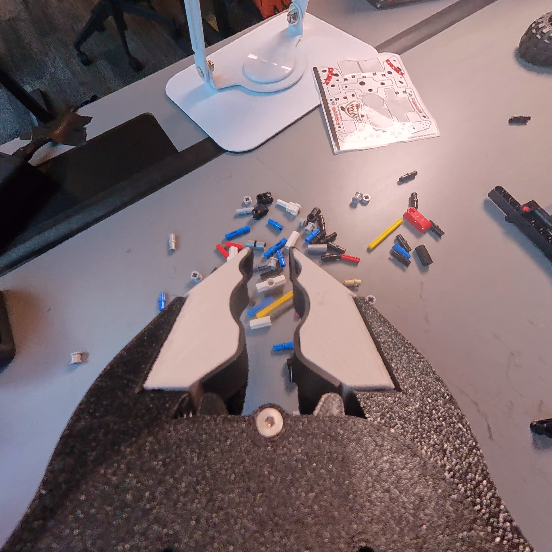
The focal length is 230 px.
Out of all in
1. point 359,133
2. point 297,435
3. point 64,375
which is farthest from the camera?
point 359,133

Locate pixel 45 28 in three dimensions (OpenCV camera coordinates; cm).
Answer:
(-171.7, -184.1, 172.4)

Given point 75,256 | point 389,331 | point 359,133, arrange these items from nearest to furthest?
point 389,331, point 75,256, point 359,133

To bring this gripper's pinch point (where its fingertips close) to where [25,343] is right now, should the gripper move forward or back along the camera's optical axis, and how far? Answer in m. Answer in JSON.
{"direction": "forward", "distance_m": 0.038}

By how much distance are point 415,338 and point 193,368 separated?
0.164m

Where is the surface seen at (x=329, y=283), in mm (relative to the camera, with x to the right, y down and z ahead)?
(24, 3, 104)

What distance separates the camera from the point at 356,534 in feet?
0.125

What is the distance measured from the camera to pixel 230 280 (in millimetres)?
105

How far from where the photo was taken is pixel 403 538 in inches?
1.48

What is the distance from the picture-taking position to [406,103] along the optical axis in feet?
0.813

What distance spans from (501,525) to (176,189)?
0.896 ft

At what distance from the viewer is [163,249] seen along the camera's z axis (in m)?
0.212

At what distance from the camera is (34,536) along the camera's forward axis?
0.040m

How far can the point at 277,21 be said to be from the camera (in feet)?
1.018

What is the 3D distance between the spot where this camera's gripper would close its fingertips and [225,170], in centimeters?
13.8

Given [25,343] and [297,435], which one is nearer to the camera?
[297,435]

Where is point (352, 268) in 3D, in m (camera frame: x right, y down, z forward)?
(0.064, -0.006, 0.192)

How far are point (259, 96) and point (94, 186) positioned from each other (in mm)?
206

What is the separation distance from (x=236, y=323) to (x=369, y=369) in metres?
0.046

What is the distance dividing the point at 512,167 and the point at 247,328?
0.279m

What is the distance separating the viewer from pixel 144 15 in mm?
1452

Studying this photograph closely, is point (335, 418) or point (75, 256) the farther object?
point (75, 256)

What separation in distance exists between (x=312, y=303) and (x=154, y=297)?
0.157 meters

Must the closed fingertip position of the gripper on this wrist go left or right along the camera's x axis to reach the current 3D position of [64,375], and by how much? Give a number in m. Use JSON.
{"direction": "left", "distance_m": 0.164}

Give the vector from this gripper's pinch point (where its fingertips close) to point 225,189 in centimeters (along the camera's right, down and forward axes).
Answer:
(-5.0, -7.2, 7.8)

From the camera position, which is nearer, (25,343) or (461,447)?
(461,447)

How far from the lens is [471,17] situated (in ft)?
0.949
